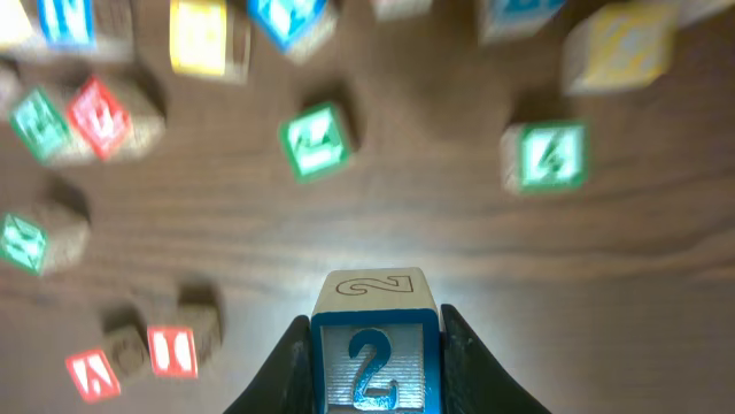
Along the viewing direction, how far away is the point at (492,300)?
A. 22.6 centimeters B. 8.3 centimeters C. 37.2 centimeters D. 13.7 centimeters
A.
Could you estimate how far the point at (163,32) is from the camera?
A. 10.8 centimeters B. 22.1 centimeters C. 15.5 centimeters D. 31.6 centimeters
B.
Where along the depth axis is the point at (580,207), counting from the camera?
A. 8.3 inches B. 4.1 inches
A.
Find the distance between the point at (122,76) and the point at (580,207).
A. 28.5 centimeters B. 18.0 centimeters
A.
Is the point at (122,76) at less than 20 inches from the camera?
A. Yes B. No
A.
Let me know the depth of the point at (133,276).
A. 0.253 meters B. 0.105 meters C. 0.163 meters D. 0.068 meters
A.
